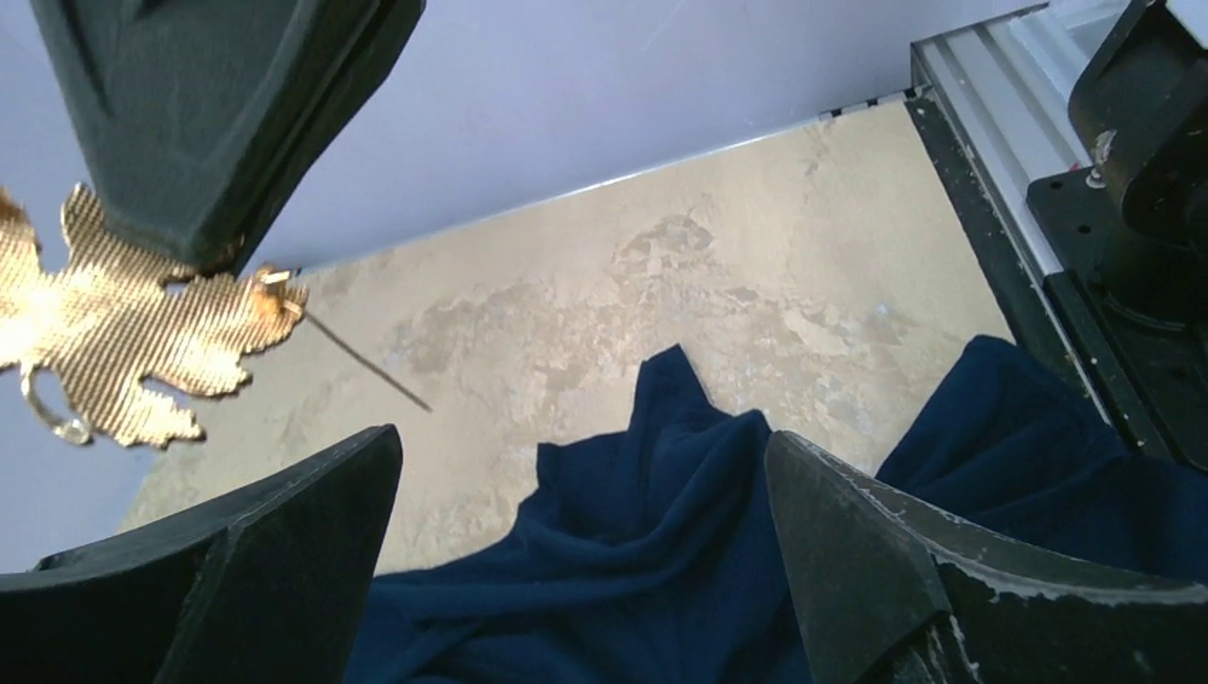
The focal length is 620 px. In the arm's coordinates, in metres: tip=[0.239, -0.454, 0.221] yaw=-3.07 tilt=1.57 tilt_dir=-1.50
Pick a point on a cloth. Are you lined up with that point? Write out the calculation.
Cloth: pixel (627, 590)
Spot straight below the gripper: (741, 631)
Offset right in the picture ~ -0.050 m
Offset up in the picture ~ 0.025 m
Picture right, in the arm's axes = (cos(yaw), sin(yaw)) = (cos(-3.07), sin(-3.07)) = (-0.997, -0.072)
Picture up, in the arm's axes = (-sin(yaw), cos(yaw)) = (0.072, -0.997)
Move = offset right * picture right + offset up * picture up = -0.050 * (-0.997, -0.072) + 0.025 * (0.072, -0.997) = (0.052, -0.021) m
Goal = tip + move = (0.239, -0.454) + (0.052, -0.021) = (0.291, -0.475) m
Length of the move = sqrt(0.052**2 + (-0.021)**2) = 0.056 m
Lined up (within 0.02 m)? 0.056 >= 0.02, so no
